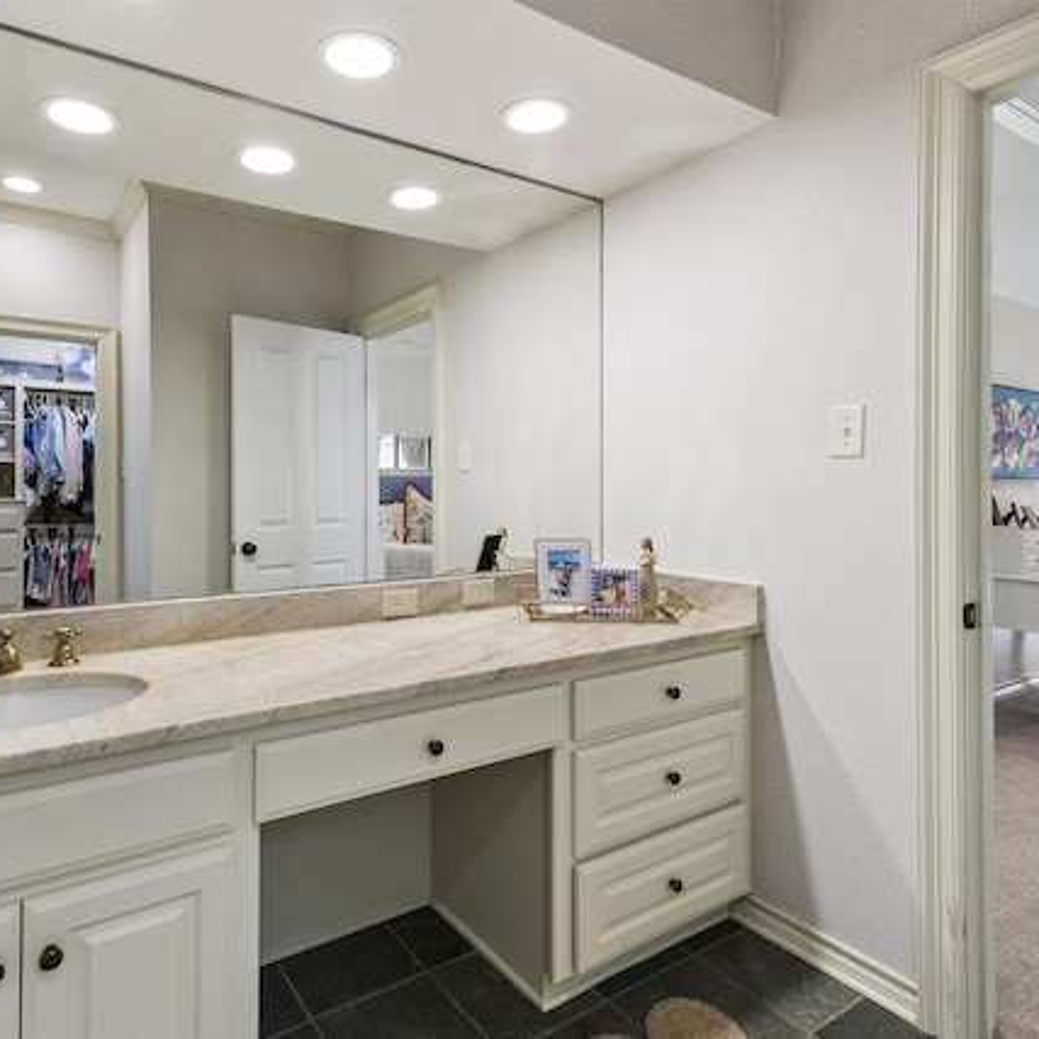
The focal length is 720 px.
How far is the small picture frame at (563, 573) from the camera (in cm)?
207.8
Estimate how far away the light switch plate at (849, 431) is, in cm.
163.6
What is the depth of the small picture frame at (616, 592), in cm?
196.4
